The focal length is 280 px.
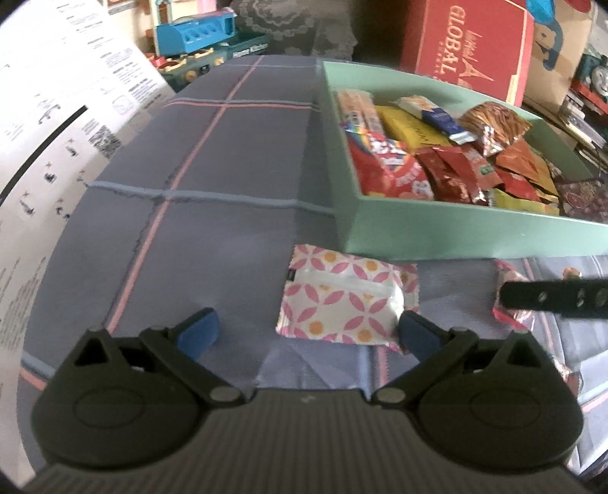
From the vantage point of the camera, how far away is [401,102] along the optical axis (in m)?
0.281

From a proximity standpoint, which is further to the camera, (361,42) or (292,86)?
(361,42)

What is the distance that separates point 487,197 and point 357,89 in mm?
204

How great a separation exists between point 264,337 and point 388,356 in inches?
2.86

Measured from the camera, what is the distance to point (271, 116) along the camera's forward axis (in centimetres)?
29.7

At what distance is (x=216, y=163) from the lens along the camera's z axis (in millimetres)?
240

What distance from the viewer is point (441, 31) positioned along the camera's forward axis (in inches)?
18.67

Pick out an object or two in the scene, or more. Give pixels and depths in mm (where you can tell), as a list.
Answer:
- red box [467, 42]: 469 mm
- green tray [456, 228]: 165 mm
- large white printed sheet [57, 133]

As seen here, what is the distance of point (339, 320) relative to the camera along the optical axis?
0.150 metres

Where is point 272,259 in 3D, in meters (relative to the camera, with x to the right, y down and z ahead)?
(-0.023, 0.011, 0.184)

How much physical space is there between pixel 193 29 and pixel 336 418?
2.846ft

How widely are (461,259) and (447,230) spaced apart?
1.85 inches

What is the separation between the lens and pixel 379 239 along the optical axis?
0.171 meters

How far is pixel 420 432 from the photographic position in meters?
0.045

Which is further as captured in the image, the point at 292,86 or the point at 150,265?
the point at 292,86

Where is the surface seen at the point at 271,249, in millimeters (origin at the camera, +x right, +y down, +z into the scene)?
(-24, 4, 189)

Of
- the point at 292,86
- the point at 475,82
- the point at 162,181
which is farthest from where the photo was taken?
the point at 475,82

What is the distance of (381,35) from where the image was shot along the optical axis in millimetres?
684
